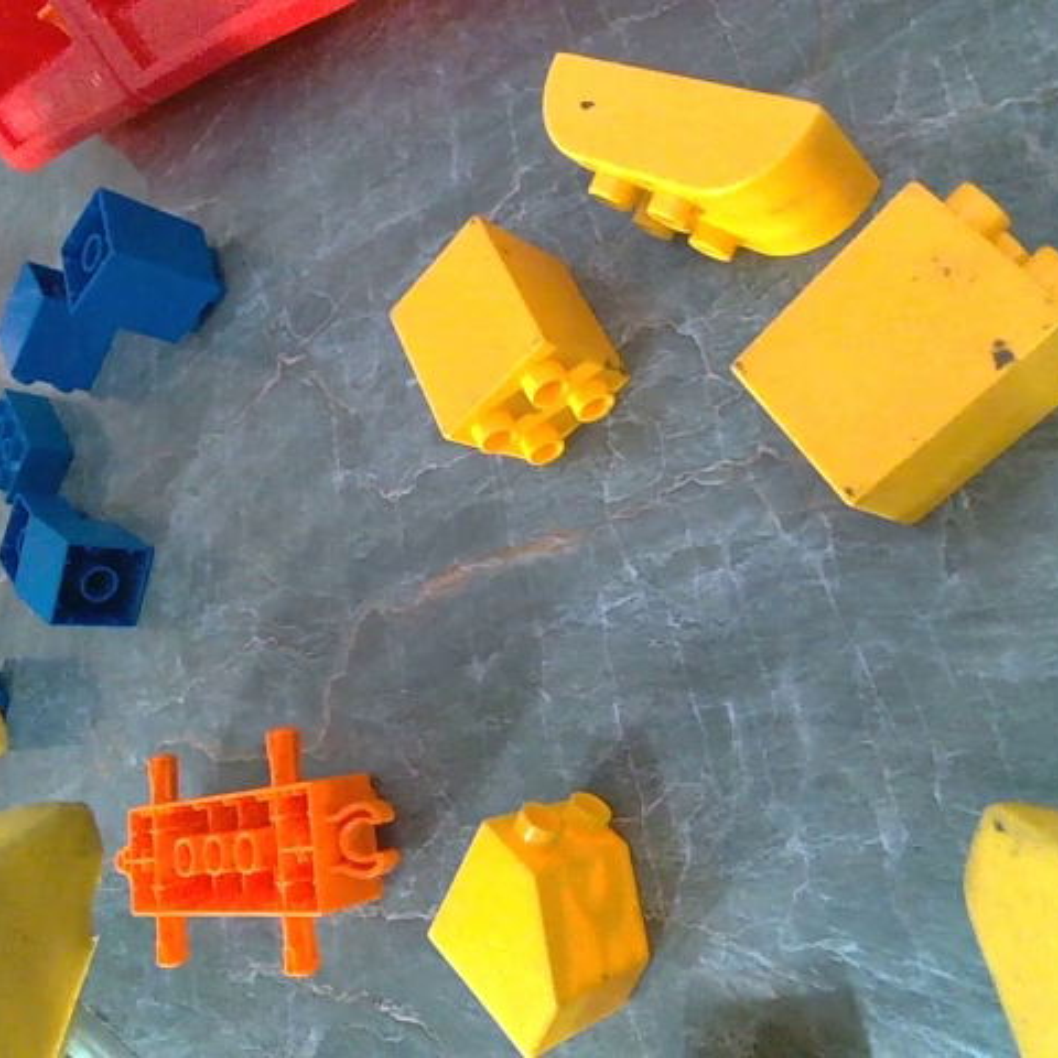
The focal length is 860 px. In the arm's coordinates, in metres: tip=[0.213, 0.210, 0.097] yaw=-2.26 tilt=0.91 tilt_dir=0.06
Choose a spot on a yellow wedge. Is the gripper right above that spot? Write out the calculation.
Yellow wedge: pixel (543, 915)
Where the gripper would land: (838, 772)
Error right in the image ≈ -0.043 m
Error up in the image ≈ -0.026 m
Image right, in the arm's axes = (cos(yaw), sin(yaw)) = (cos(-2.26), sin(-2.26)) = (-0.636, -0.772)
Image up, in the arm's axes = (-sin(yaw), cos(yaw)) = (0.772, -0.636)
Move = error right * image right + error up * image up = -0.043 * (-0.636, -0.772) + (-0.026) * (0.772, -0.636) = (0.007, 0.050) m
Target = tip + move = (0.213, 0.210) + (0.007, 0.050) = (0.220, 0.260) m
Distance to move = sqrt(0.007^2 + 0.050^2) = 0.050 m
Lined up (within 0.02 m)? 0.050 >= 0.02, so no
